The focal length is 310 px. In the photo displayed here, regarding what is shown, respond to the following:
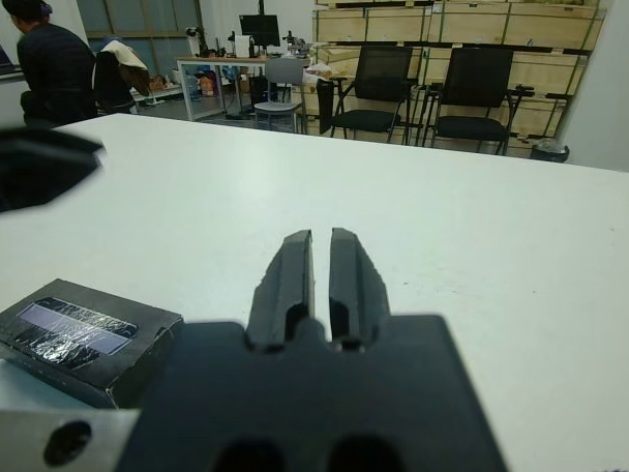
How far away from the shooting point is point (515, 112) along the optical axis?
2.304m

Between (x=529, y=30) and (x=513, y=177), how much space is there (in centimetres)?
252.4

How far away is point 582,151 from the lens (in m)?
2.138

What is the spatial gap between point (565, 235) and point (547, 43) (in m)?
2.677

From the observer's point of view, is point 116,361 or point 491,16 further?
point 491,16

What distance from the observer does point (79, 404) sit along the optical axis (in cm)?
16.6

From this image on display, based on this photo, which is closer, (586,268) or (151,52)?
(586,268)

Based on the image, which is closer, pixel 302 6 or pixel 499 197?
pixel 499 197

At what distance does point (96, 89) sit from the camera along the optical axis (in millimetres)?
2069

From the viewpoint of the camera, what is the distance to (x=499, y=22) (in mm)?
2237

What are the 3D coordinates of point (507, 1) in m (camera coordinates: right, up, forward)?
(1.400, 1.701, 2.225)

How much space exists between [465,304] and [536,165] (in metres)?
0.395

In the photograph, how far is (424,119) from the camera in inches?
99.86

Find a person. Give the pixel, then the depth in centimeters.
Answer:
(51,67), 179.4 centimeters

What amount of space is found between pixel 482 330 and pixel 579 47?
2.876m

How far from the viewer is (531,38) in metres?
2.184

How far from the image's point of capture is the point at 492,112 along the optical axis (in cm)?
240.9

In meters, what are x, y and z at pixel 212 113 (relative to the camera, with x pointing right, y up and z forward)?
(-1.406, 1.690, 4.340)
